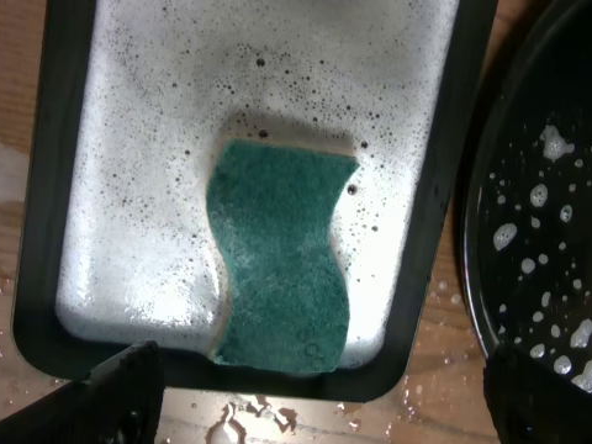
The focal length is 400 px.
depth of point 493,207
235 millimetres
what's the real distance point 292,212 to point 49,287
123 millimetres
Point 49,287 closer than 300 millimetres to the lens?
yes
